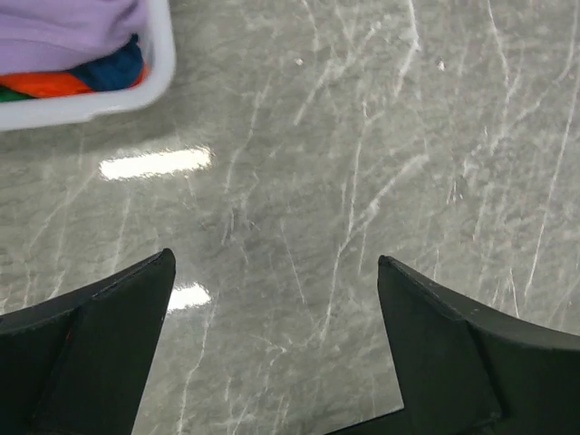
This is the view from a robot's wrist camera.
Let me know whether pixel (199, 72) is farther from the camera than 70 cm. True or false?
False.

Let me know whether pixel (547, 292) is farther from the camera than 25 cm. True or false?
True.

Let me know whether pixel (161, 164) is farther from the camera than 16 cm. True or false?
True.

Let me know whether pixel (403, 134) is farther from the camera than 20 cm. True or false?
True.

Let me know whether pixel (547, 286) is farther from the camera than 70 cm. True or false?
False.

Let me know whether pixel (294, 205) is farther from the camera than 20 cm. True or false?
True.

